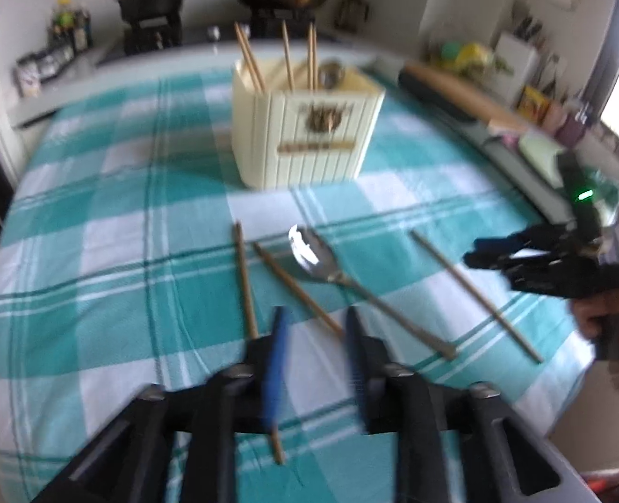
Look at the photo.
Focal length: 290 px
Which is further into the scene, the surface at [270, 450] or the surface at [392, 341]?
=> The surface at [392, 341] is deeper.
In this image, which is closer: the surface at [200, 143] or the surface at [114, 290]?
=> The surface at [114, 290], it seems.
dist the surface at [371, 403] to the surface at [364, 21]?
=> Just about 137.7 centimeters.
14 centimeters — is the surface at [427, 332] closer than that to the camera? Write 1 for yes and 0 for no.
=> 0
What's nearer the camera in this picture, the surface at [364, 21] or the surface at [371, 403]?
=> The nearer one is the surface at [371, 403].
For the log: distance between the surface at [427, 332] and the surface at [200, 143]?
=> 38.9 centimeters or so.
